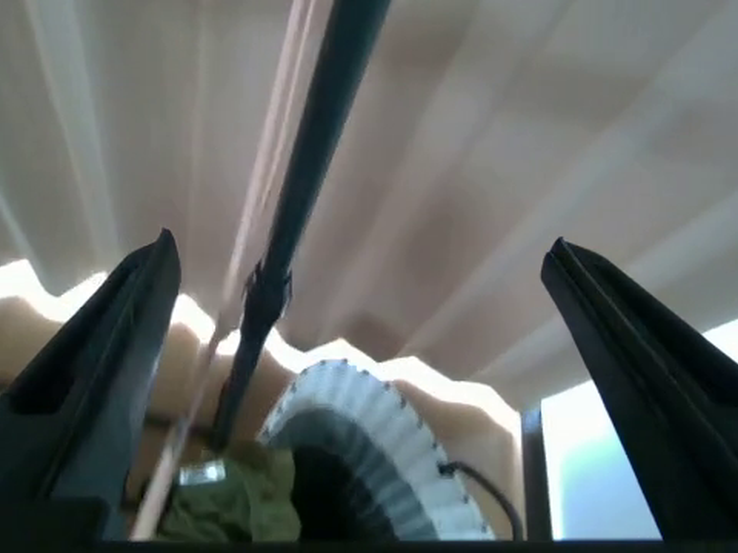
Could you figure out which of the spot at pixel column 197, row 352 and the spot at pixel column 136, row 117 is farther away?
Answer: the spot at pixel column 197, row 352
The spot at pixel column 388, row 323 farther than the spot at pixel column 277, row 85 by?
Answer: 498 millimeters
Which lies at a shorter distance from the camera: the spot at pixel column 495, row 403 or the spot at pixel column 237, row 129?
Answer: the spot at pixel column 237, row 129
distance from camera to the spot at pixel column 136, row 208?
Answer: 724 millimeters
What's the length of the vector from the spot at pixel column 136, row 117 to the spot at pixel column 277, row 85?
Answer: 181 millimeters
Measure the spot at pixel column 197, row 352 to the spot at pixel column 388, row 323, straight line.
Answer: 393 millimeters
